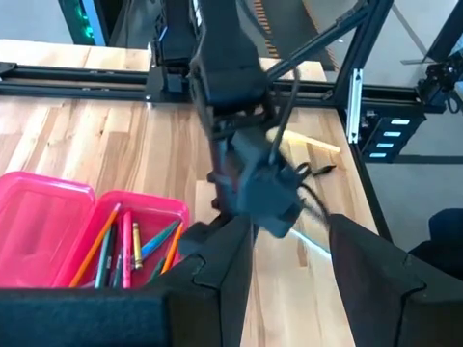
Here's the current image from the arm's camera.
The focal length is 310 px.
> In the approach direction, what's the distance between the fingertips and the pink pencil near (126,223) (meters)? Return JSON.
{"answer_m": 0.328}
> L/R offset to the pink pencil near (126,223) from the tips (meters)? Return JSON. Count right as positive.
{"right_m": -0.228}
